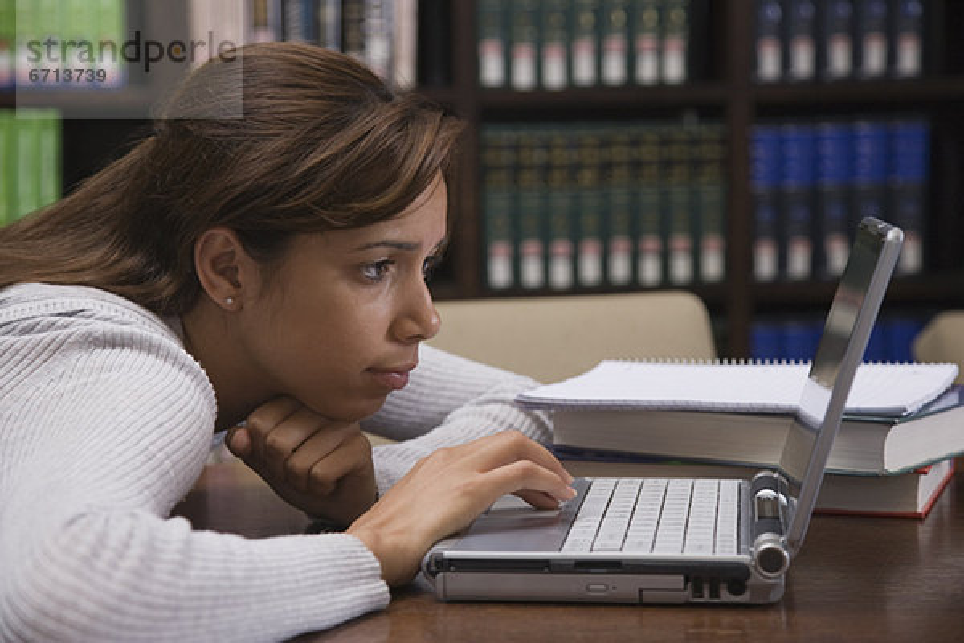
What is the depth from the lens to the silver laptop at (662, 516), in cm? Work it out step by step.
Edges: (435, 595), (901, 238)
True span parallel to the image plane ≈ 40.3 cm
Span in the image = sqrt((901 - 435)^2 + (595 - 238)^2) = 587 px
Focal length ≈ 2360 px
Depth = focal length * true span / span in the image = 2360 * 40.3 / 587 = 162.0 cm
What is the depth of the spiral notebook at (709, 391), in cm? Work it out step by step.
Edges: (526, 391), (940, 396)
True span parallel to the image plane ≈ 37.1 cm
Span in the image = sqrt((940 - 526)^2 + (396 - 391)^2) = 414 px
Depth = focal length * true span / span in the image = 2360 * 37.1 / 414 = 211.5 cm
